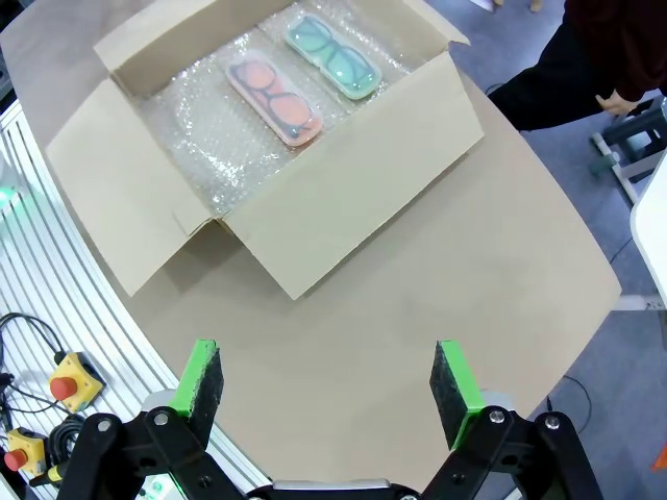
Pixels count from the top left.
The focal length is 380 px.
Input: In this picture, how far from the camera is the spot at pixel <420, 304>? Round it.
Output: About 19 in from the camera.
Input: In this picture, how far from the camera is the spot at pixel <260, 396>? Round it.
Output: About 18 in from the camera.
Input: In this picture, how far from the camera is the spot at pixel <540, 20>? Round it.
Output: About 63 in from the camera.
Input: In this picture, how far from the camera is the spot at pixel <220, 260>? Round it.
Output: About 18 in from the camera.
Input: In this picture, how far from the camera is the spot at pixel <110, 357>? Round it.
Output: About 23 in from the camera.
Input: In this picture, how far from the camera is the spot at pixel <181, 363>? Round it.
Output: About 17 in from the camera.
